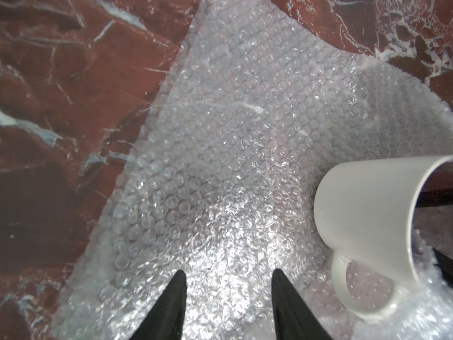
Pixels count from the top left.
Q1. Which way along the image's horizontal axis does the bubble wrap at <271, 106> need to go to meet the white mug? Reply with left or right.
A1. Right.

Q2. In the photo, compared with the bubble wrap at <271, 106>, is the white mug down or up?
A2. Down.

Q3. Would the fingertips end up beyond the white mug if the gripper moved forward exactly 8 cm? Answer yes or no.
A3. Yes.

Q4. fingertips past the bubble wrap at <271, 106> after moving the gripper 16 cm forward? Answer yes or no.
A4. Yes.

